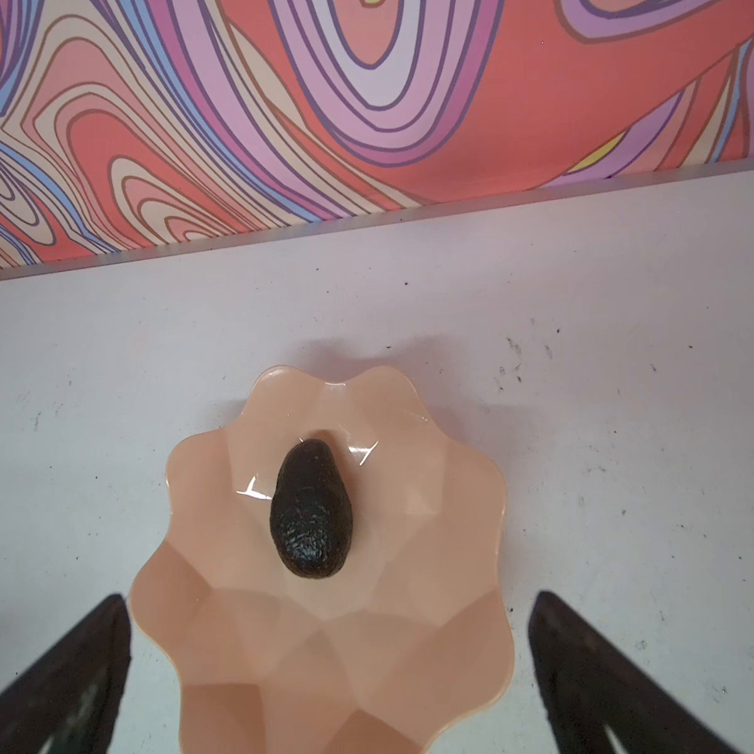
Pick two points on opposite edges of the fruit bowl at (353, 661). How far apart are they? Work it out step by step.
Actual size ≈ 23.5 cm
Opposite edges: (148, 560), (497, 558)
Size in the image = √((497 − 148)² + (560 − 558)²) = 349 px
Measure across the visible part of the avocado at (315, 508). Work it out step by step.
Actual size ≈ 5.7 cm
Opposite edges: (270, 508), (351, 508)
Size in the image = 351 − 270 = 81 px
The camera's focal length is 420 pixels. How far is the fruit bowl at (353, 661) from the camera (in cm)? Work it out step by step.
Distance = focal length × actual size / size in the image = 420 × 23.5 / 349 = 28.3 cm
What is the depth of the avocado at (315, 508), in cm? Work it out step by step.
Distance = focal length × actual size / size in the image = 420 × 5.7 / 81 = 29.6 cm
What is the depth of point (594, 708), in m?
0.07
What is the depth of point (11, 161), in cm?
48.5
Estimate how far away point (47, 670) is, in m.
0.07
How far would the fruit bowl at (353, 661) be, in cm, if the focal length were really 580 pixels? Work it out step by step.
Distance = focal length × actual size / size in the image = 580 × 23.5 / 349 = 39.1 cm
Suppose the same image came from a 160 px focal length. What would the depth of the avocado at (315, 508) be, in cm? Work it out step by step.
Distance = focal length × actual size / size in the image = 160 × 5.7 / 81 = 11.3 cm
